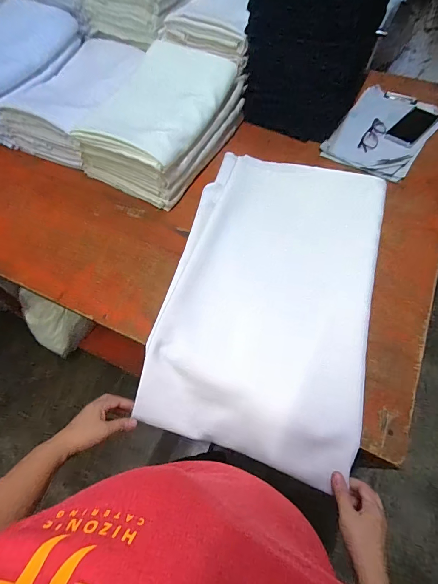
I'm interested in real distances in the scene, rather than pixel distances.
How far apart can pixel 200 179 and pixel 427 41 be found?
7.343 ft

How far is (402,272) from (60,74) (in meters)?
1.094

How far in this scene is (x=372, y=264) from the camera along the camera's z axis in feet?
2.116

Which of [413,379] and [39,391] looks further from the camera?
[39,391]

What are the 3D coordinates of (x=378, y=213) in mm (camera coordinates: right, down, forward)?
(357, -175, 698)

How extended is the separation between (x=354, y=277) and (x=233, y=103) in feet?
1.906

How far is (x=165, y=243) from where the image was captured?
2.440ft

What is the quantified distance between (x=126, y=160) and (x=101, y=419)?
54.2cm

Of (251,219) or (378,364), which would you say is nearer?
(378,364)

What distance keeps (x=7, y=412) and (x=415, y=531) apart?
1.766 metres

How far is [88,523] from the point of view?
0.188 meters

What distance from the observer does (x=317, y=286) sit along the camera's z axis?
2.104 ft

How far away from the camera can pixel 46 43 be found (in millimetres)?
953

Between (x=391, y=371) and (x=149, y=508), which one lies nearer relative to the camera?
(x=149, y=508)

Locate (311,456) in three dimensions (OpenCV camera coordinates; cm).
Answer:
(15.6, 27.6, 52.4)

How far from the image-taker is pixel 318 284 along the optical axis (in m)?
0.642

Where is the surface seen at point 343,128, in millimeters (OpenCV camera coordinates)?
(355, -467, 889)

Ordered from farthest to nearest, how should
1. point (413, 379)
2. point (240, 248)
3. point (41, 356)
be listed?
point (41, 356) → point (240, 248) → point (413, 379)

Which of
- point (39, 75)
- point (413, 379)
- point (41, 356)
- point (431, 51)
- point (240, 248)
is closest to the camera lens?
point (413, 379)

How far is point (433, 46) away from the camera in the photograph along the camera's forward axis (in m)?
2.002

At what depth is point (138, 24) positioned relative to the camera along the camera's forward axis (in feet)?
2.901

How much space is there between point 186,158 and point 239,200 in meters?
0.163

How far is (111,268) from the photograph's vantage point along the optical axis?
0.715 meters
